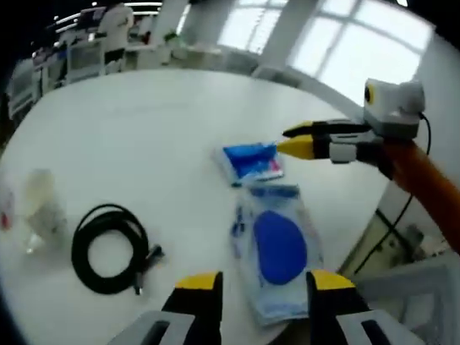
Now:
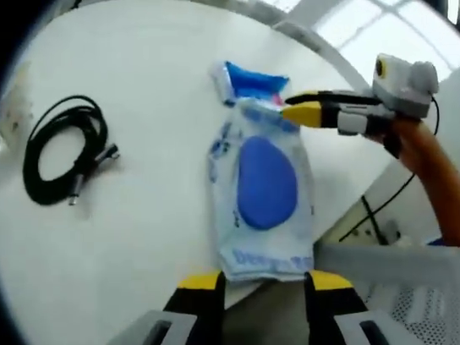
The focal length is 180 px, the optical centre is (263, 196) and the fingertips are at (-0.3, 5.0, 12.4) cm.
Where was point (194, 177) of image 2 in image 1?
[224, 257]
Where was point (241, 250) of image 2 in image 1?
[268, 303]
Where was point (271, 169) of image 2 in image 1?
[281, 235]
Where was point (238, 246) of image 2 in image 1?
[266, 300]
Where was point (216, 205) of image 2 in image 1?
[244, 275]
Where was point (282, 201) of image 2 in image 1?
[294, 258]
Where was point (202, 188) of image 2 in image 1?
[232, 265]
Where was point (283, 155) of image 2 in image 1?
[289, 220]
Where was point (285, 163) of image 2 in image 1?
[292, 227]
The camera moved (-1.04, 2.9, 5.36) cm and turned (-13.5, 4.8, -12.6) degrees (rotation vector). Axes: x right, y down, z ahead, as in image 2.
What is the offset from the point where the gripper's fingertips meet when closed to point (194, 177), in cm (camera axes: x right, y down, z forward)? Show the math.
Same point in image 1: (224, 257)
Lens distortion: too large to triangulate
Estimated depth ≈ 15.8 cm
Right of the camera ≈ -6.3 cm
Down from the camera ≈ -1.8 cm
From the fingertips = (right, down, depth) - fingertips = (-6.3, -1.8, 15.8) - (-0.3, 5.0, 12.4) = (-6.0, -6.8, 3.4) cm
Is that point where the fingertips would close? no
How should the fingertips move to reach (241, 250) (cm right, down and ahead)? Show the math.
Same point in image 1: (268, 303)
Lens distortion: too large to triangulate
Estimated depth ≈ 14.5 cm
Right of the camera ≈ -1.8 cm
Down from the camera ≈ 4.5 cm
From the fingertips = (right, down, depth) - fingertips = (-1.8, 4.5, 14.5) - (-0.3, 5.0, 12.4) = (-1.5, -0.5, 2.1) cm
Is that point where the fingertips would close? no
